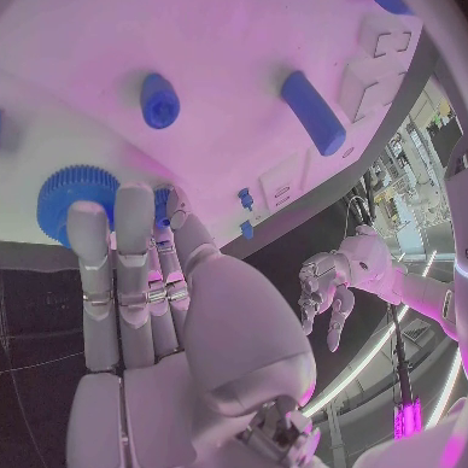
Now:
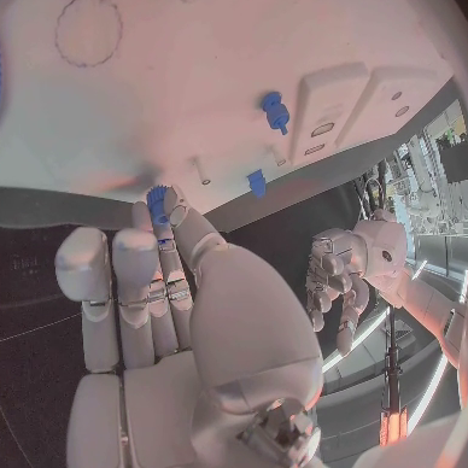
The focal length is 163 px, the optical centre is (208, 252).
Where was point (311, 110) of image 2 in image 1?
[265, 189]
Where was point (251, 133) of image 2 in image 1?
[232, 208]
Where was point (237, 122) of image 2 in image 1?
[222, 207]
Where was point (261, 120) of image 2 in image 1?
[236, 201]
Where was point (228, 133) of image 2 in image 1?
[218, 212]
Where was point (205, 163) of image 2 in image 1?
[207, 228]
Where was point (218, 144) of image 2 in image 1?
[213, 218]
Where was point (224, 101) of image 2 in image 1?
[213, 202]
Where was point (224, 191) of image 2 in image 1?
[222, 239]
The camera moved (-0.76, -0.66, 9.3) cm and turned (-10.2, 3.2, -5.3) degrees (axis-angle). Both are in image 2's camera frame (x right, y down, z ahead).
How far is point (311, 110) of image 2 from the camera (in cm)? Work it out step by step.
Same point in image 1: (265, 189)
Lens distortion: too large to triangulate
Depth: about 8.8 cm
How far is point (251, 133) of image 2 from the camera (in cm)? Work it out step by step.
Same point in image 1: (232, 208)
Lens distortion: too large to triangulate
Depth: about 11.5 cm
